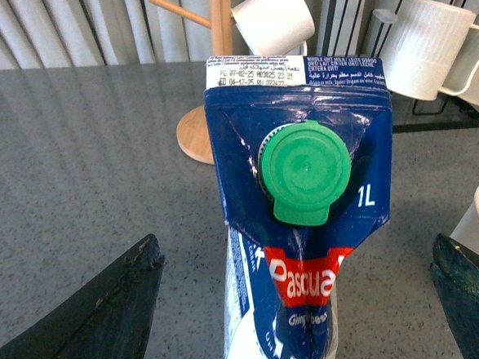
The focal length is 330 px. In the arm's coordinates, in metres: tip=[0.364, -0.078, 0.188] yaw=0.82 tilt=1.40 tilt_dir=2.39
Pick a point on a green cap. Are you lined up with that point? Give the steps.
Green cap: at (305, 161)
Going straight down, the gripper lands at: (289, 241)
Error right in the image ≈ 0.004 m
Error up in the image ≈ 0.016 m
Image right, in the arm's axes = (cos(yaw), sin(yaw)) = (cos(0.82), sin(0.82)) = (0.682, 0.731)
Image up, in the arm's axes = (-sin(yaw), cos(yaw)) = (-0.731, 0.682)
Move = error right * image right + error up * image up = 0.004 * (0.682, 0.731) + 0.016 * (-0.731, 0.682) = (-0.009, 0.014) m
Goal = tip + move = (0.364, -0.078) + (-0.009, 0.014) = (0.355, -0.064) m
Length of the move = sqrt((-0.009)^2 + 0.014^2) = 0.017 m
Lined up (within 0.02 m)? 0.017 < 0.02, so yes
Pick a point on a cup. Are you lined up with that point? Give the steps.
Cup: at (427, 37)
Going straight down, the gripper lands at: (289, 241)
Error right in the image ≈ 0.166 m
Error up in the image ≈ 0.285 m
Image right, in the arm's axes = (cos(yaw), sin(yaw)) = (cos(0.82), sin(0.82)) = (0.682, 0.731)
Image up, in the arm's axes = (-sin(yaw), cos(yaw)) = (-0.731, 0.682)
Move = error right * image right + error up * image up = 0.166 * (0.682, 0.731) + 0.285 * (-0.731, 0.682) = (-0.095, 0.316) m
Goal = tip + move = (0.364, -0.078) + (-0.095, 0.316) = (0.269, 0.238) m
Length of the move = sqrt((-0.095)^2 + 0.316^2) = 0.330 m
Lined up (within 0.02 m)? 0.330 >= 0.02, so no
